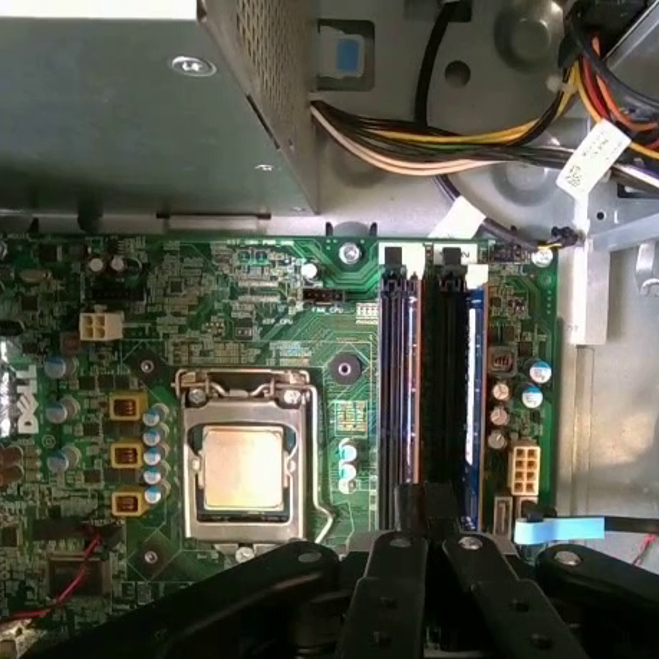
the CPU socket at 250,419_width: 5 cm
